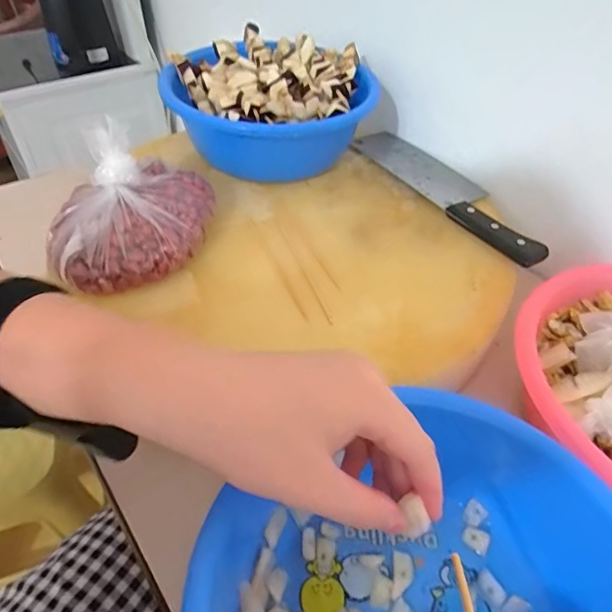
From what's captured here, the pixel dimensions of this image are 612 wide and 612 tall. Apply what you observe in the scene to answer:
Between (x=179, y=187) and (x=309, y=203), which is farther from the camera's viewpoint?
(x=309, y=203)

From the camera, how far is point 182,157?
540mm

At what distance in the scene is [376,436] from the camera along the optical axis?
0.668ft

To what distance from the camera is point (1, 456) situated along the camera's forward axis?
0.743 metres

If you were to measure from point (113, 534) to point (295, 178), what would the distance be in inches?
15.55

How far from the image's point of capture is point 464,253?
42.4 cm

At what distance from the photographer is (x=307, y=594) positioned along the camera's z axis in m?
0.277

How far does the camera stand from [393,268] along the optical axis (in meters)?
0.413

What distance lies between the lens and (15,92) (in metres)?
0.859

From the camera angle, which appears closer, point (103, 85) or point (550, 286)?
point (550, 286)

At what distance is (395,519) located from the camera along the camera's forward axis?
0.214 meters

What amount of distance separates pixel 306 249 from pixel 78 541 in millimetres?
355

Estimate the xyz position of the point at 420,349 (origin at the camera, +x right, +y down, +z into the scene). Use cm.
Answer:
(8.5, 3.2, 35.0)

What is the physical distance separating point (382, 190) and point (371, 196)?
1.7 centimetres

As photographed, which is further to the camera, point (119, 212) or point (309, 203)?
point (309, 203)

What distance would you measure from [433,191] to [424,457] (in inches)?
13.34

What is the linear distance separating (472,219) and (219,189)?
9.87 inches

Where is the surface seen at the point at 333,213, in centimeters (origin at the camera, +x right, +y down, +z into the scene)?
(2.7, -9.2, 46.7)

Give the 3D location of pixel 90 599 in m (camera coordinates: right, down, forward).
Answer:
(-0.184, 0.250, 0.403)

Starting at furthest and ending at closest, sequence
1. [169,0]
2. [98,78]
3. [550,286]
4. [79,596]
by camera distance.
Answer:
1. [169,0]
2. [98,78]
3. [79,596]
4. [550,286]

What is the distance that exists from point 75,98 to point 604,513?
3.470 ft

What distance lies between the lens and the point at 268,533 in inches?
10.70

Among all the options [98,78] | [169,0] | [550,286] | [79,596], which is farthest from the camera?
[169,0]
